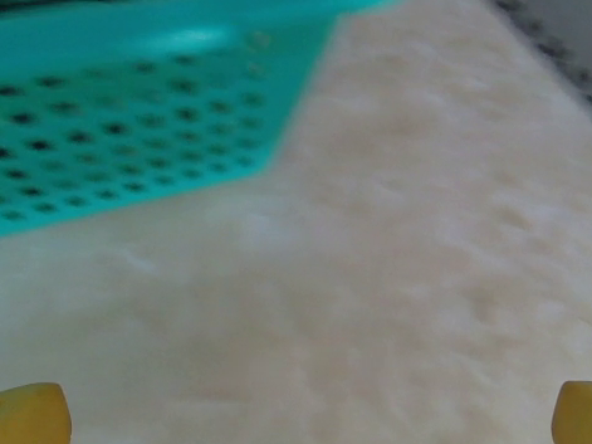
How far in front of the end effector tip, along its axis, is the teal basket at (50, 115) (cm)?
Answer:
6.0 centimetres.
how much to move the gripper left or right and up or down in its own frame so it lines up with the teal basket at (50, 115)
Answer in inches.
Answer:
2.7 inches left, 1.6 inches up.
